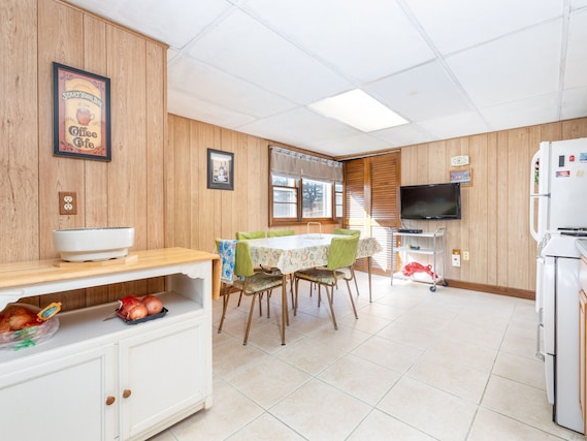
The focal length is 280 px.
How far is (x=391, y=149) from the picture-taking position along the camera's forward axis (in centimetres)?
483

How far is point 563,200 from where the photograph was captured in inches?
93.5

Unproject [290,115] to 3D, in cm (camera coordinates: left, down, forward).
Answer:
(3, -121, 323)

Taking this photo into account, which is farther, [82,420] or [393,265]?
[393,265]

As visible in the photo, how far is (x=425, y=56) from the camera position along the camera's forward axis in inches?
79.2

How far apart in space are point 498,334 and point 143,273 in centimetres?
302

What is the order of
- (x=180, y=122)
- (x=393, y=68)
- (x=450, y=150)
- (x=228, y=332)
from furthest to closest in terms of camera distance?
(x=450, y=150) → (x=180, y=122) → (x=228, y=332) → (x=393, y=68)

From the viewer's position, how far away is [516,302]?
3536mm

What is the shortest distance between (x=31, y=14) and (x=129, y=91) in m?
0.50

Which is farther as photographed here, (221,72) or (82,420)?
(221,72)

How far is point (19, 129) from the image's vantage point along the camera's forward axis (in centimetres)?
135

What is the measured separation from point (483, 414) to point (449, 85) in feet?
8.02

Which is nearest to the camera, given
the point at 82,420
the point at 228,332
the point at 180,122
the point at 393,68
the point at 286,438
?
the point at 82,420

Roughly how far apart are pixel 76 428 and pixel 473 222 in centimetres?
464

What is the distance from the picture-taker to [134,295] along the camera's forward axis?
1.58 metres

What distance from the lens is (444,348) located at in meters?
2.32

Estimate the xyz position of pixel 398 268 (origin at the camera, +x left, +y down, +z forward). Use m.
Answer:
(-1.81, 0.82, 4.82)

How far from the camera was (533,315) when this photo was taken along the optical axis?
3065 millimetres

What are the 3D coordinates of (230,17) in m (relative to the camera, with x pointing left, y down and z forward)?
(0.37, -1.19, 1.64)

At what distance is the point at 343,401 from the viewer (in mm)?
1685

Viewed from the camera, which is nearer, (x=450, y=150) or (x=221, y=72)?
(x=221, y=72)

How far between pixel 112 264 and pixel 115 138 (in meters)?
0.80

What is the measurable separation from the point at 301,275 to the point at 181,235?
156 cm
